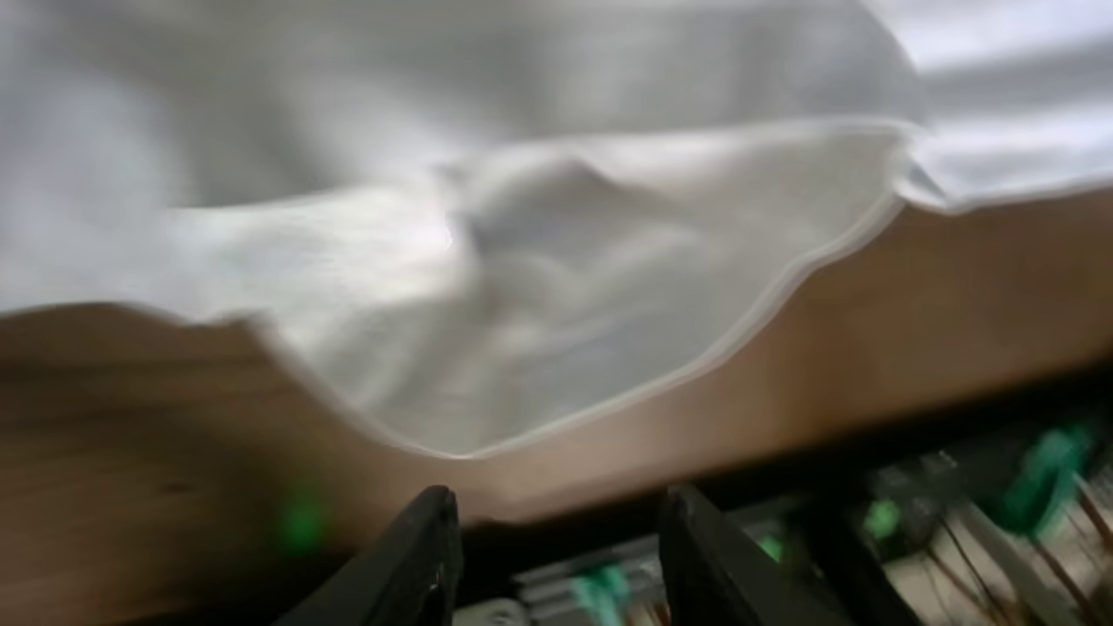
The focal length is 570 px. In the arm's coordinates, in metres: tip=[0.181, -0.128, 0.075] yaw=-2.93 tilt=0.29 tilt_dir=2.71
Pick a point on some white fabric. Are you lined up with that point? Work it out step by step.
White fabric: at (531, 188)
Spot straight below the gripper: (487, 252)
Offset right in the picture ≈ 0.013 m
Offset up in the picture ≈ 0.019 m
Picture right, in the arm's axes = (cos(yaw), sin(yaw)) = (cos(-2.93), sin(-2.93)) = (-0.978, -0.210)
Picture up, in the arm's axes = (-sin(yaw), cos(yaw)) = (0.210, -0.978)
Move = offset right · picture right + offset up · picture up = 0.013 · (-0.978, -0.210) + 0.019 · (0.210, -0.978) = (-0.009, -0.021) m
New position = tip + move = (0.181, -0.128) + (-0.009, -0.021) = (0.172, -0.149) m
Length of the move = √((-0.009)² + (-0.021)²) = 0.023 m
Lined up (within 0.02 m)? 0.023 ≥ 0.02, so no
